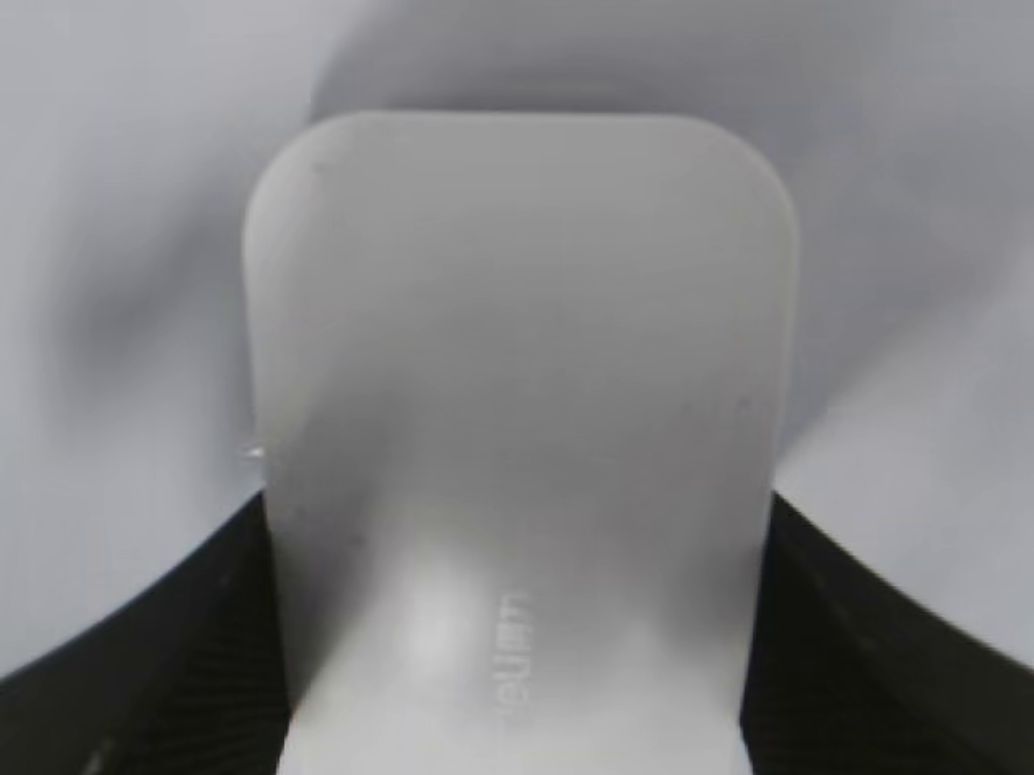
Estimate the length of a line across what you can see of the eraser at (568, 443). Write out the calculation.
Physical span ≈ 6.0 cm
Endpoints: (259, 443), (774, 443)
Span in the image = 774 - 259 = 515 px
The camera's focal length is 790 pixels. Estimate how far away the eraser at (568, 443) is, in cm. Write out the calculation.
Distance from the camera = focal length * physical span / span in the image = 790 * 6.0 / 515 = 9.2 cm
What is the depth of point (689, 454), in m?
0.091
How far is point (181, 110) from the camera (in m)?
0.121
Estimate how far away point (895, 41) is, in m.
0.123
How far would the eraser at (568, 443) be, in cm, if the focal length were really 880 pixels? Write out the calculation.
Distance from the camera = focal length * physical span / span in the image = 880 * 6.0 / 515 = 10.3 cm
